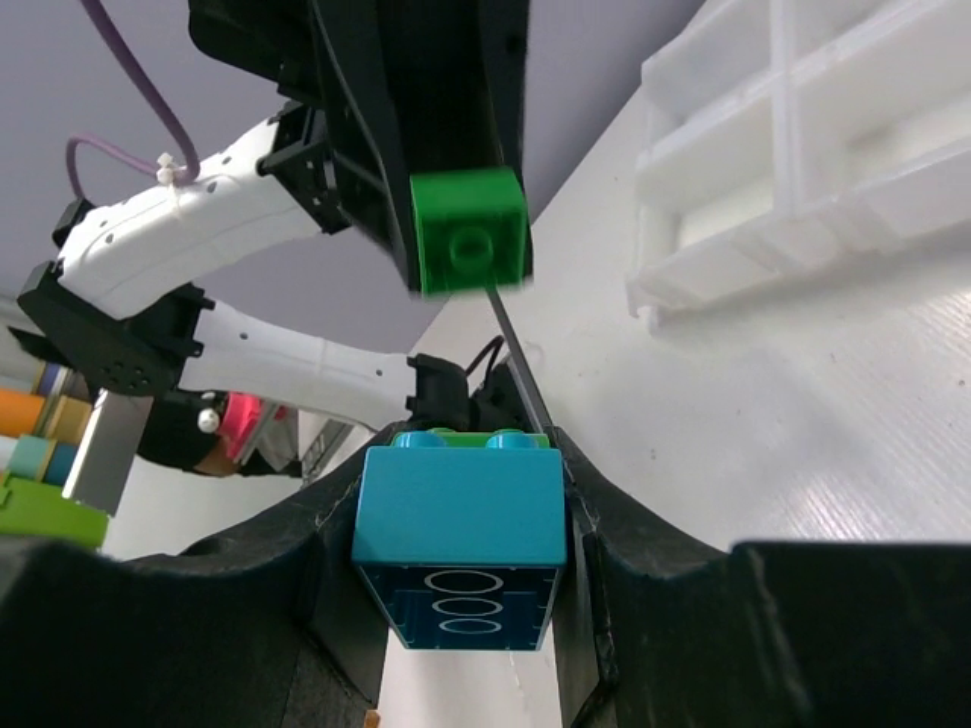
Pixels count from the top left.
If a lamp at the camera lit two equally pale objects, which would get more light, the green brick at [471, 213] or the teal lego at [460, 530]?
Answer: the teal lego
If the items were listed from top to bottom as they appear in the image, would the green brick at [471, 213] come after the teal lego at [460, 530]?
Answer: no
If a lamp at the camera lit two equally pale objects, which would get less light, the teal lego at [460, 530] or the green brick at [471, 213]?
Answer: the green brick
